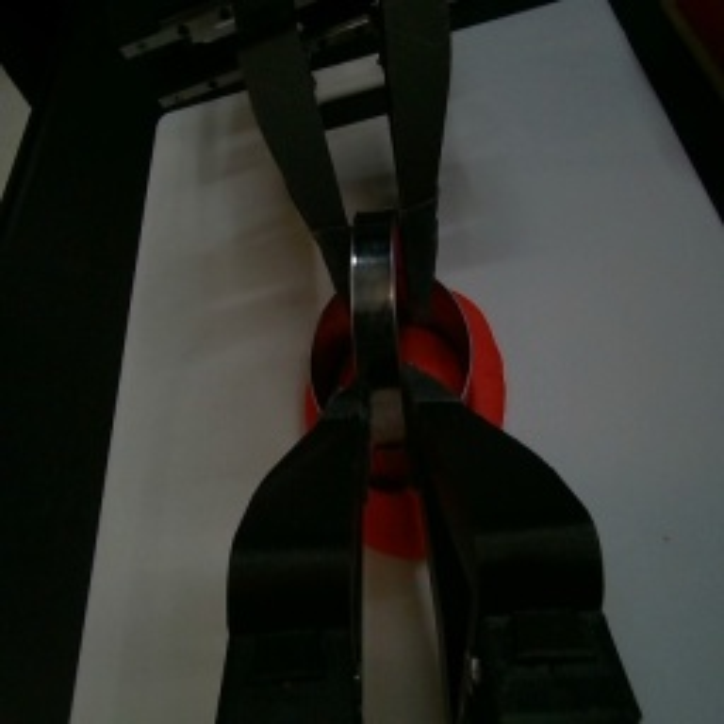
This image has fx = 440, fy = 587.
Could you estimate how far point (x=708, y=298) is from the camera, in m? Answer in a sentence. The distance between the lens and point (x=708, y=298) is 0.186 metres.
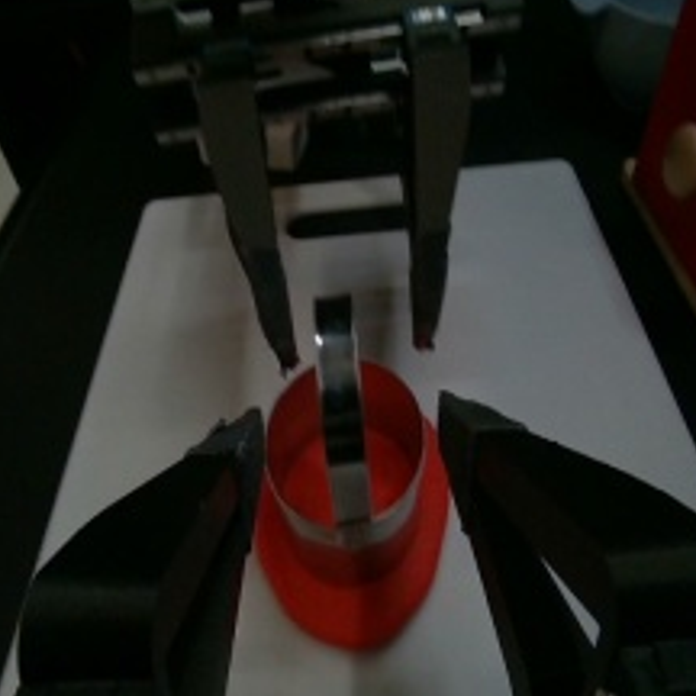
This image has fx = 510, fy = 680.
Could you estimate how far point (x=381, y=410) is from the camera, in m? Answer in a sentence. The distance between the lens and point (x=381, y=410) is 0.212 metres.
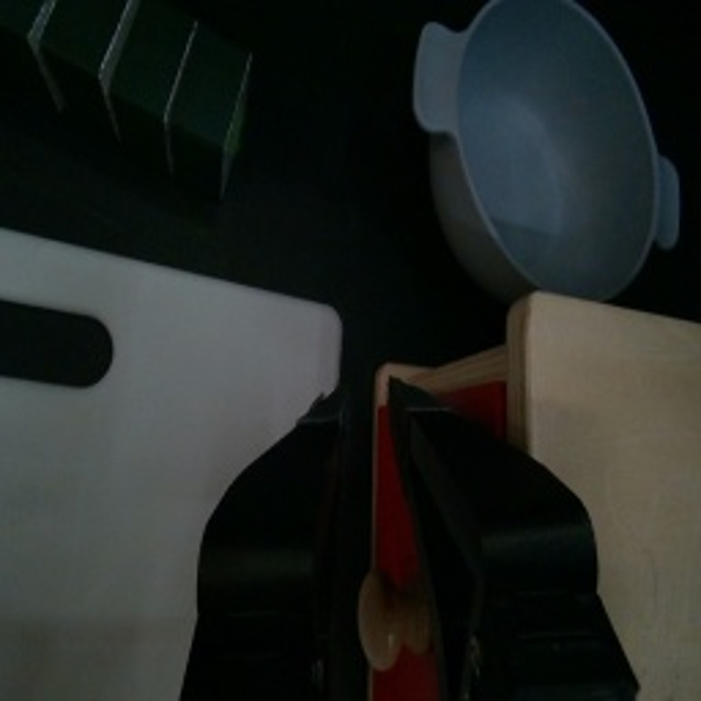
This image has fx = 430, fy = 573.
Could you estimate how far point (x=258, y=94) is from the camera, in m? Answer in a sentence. The distance between the lens and point (x=258, y=94) is 0.237 metres.
